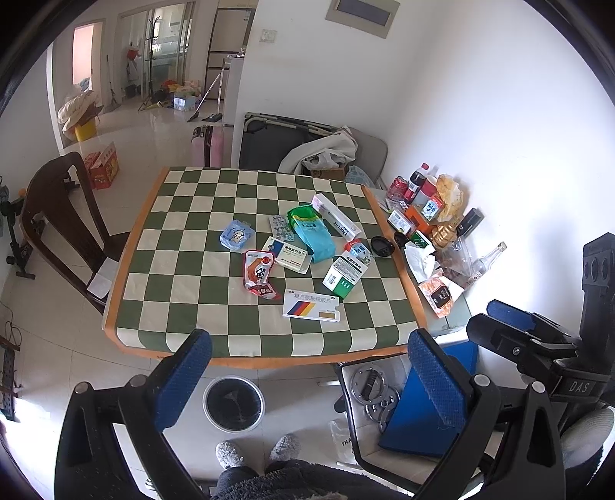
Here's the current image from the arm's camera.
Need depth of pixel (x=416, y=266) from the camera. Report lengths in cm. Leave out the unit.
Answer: 72.7
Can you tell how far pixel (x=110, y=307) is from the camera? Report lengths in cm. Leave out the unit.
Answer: 43.9
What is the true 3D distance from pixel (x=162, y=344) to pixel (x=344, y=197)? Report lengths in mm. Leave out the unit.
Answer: 828
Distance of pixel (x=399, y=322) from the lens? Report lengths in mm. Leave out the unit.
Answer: 643
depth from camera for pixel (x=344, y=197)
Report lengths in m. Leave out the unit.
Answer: 0.933
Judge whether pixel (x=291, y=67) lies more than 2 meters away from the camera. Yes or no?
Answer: No
